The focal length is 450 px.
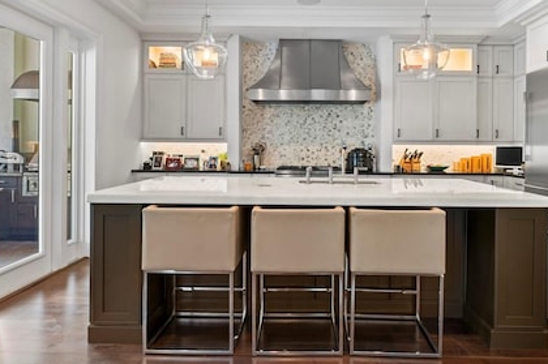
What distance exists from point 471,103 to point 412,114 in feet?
2.57

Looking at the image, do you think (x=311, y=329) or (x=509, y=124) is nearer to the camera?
(x=311, y=329)

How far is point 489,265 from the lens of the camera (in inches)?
105

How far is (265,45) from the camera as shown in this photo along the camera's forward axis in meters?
6.27

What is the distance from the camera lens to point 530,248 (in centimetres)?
259

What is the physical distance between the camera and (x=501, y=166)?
5.71 m

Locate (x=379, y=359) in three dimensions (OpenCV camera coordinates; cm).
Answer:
(58, 97, 256)

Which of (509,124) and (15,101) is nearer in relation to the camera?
(15,101)

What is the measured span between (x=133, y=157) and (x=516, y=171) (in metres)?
4.72

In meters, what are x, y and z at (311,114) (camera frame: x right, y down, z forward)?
(0.53, -0.96, 6.29)

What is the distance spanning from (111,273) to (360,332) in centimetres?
156

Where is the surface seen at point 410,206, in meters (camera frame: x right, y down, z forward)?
(0.82, 0.15, 2.70)

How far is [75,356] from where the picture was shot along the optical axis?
267cm

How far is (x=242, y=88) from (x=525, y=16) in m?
3.52

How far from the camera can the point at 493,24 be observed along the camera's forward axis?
527 centimetres

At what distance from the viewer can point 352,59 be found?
6220 mm

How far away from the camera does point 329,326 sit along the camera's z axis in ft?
9.79

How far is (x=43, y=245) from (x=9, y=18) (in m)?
1.93

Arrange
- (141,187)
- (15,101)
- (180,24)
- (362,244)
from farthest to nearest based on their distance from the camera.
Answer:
(180,24) → (15,101) → (141,187) → (362,244)

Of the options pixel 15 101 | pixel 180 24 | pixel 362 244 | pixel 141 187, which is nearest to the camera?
pixel 362 244

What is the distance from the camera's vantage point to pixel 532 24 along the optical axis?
475cm

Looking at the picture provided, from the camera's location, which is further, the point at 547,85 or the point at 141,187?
the point at 547,85

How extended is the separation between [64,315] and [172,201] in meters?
1.34
